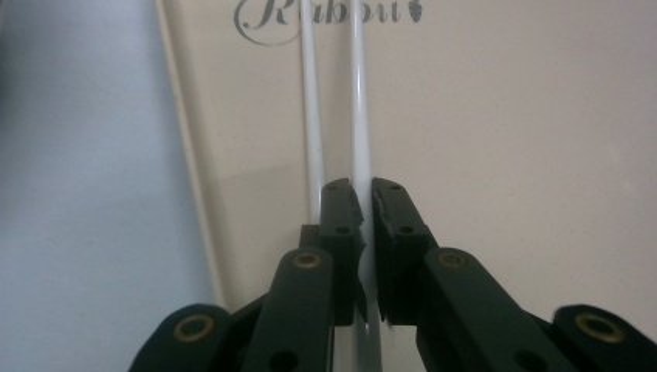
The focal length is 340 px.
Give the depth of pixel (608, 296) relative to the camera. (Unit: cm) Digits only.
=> 15.4
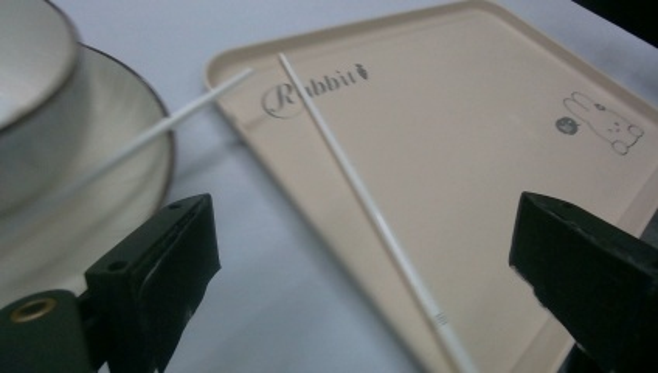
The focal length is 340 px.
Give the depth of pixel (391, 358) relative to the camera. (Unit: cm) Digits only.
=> 15.3
